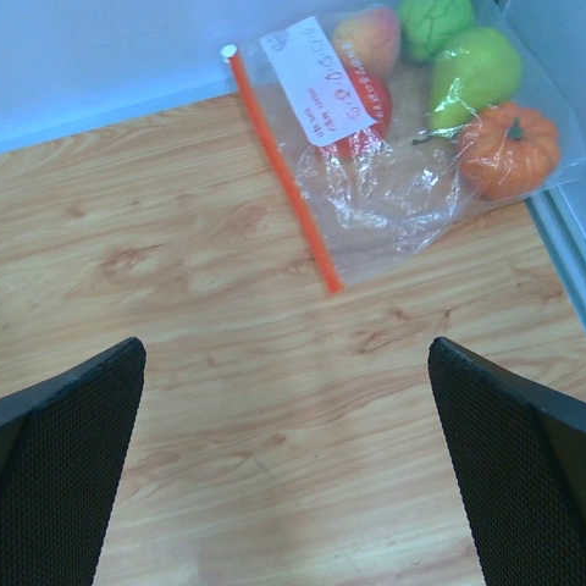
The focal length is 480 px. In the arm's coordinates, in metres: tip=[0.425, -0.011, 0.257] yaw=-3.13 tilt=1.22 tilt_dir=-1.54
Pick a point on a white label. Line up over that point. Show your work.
White label: at (324, 98)
Spot straight below the gripper: (310, 421)
Gap right in the picture ≈ 0.019 m
Gap up in the picture ≈ 0.250 m
Picture right, in the arm's axes = (cos(yaw), sin(yaw)) = (cos(-3.13), sin(-3.13)) = (-1.000, -0.012)
Picture up, in the arm's axes = (-sin(yaw), cos(yaw)) = (0.012, -1.000)
Move = gap right × picture right + gap up × picture up = 0.019 × (-1.000, -0.012) + 0.250 × (0.012, -1.000) = (-0.016, -0.250) m
New position = tip + move = (0.425, -0.011) + (-0.016, -0.250) = (0.409, -0.261) m
Length of the move = √((-0.016)² + (-0.250)²) = 0.251 m
Lined up to begin with (within 0.02 m)? 0.251 ≥ 0.02, so no
